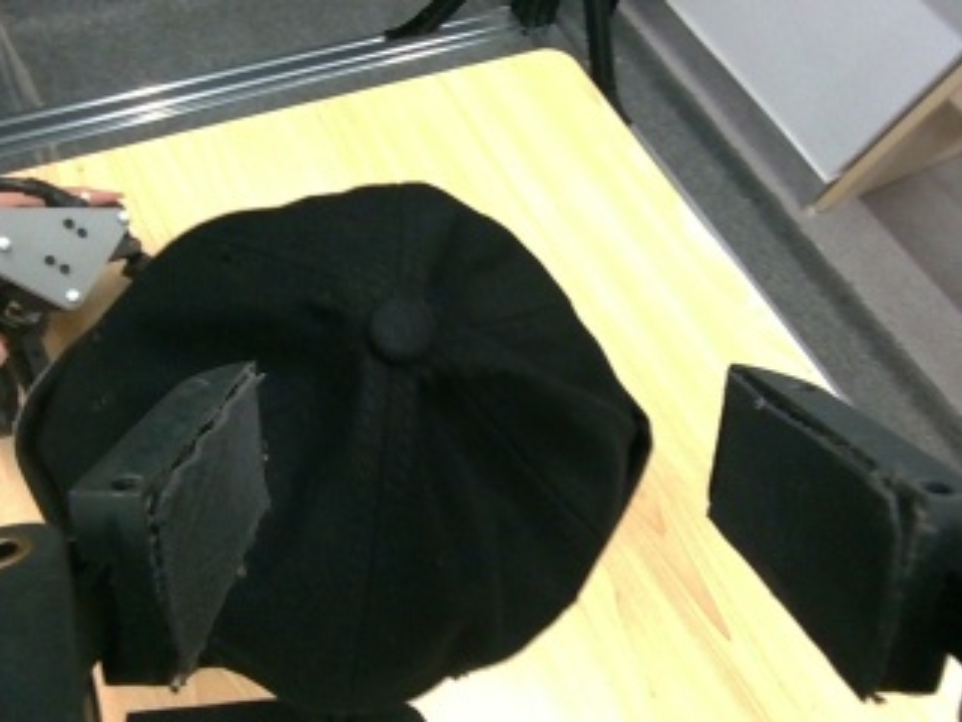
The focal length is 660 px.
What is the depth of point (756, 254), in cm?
135.9
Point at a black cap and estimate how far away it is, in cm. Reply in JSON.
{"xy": [458, 428], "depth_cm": 16.8}
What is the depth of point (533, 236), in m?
0.511
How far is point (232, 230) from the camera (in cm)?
18.5
